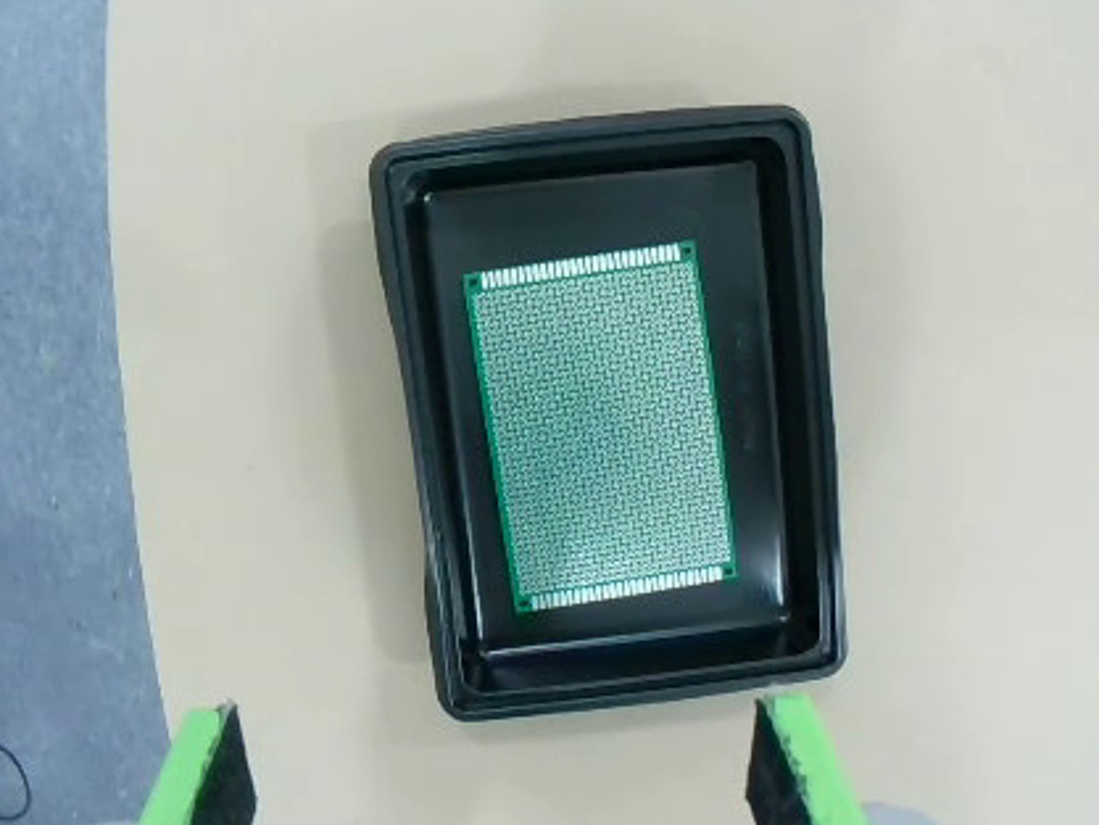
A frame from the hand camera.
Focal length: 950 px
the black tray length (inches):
7.6
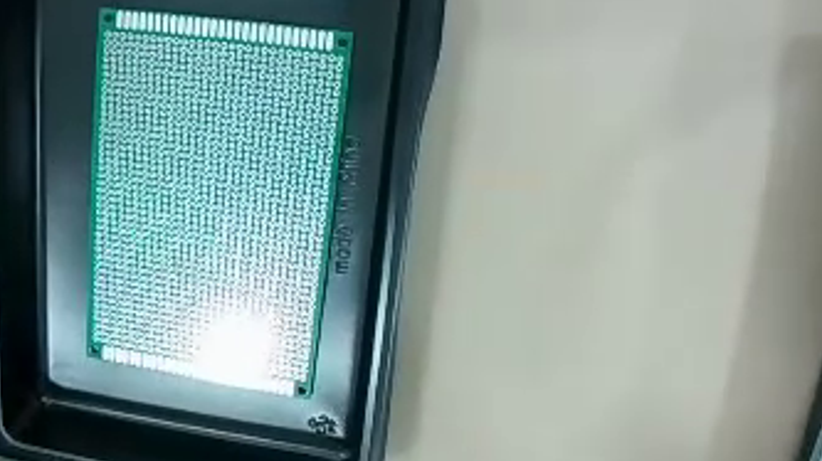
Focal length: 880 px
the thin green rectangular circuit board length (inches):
4.7
